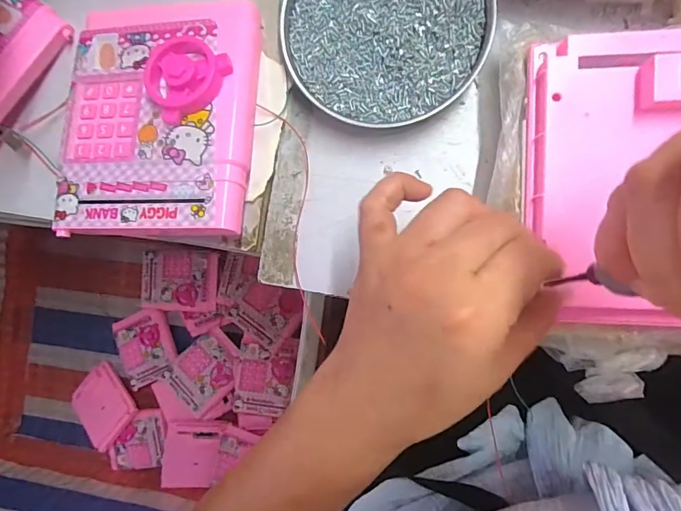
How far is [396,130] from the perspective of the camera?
0.316m

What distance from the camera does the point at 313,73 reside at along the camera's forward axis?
302mm

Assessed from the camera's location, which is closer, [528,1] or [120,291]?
[528,1]

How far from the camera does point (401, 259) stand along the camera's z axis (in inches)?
7.82

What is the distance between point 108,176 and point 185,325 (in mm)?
754

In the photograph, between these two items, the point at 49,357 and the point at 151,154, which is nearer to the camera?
the point at 151,154

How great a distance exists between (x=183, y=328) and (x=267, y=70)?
0.828 metres

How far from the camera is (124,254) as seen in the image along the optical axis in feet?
3.365

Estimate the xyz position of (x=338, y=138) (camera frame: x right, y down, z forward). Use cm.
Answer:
(-0.2, -8.4, 32.0)

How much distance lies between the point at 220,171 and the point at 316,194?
74 millimetres

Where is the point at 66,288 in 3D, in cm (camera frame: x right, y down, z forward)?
(-65.4, 7.9, 103.8)

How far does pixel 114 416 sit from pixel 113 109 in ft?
3.043

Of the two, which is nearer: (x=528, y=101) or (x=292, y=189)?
(x=528, y=101)

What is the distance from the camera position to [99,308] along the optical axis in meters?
1.036

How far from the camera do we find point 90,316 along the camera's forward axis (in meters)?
1.061

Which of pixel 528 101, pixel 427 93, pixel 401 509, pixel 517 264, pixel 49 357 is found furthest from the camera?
pixel 49 357

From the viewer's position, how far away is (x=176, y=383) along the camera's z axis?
3.060 ft

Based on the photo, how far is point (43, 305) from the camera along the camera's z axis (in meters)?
1.004

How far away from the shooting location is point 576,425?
365mm

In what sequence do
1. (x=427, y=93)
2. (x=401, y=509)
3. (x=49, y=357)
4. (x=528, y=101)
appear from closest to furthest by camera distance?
(x=528, y=101) → (x=427, y=93) → (x=401, y=509) → (x=49, y=357)

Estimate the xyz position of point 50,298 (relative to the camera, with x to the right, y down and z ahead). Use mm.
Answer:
(-672, 100, 1010)

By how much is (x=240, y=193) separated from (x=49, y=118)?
6.85 inches

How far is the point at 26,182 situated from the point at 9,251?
2.679 feet
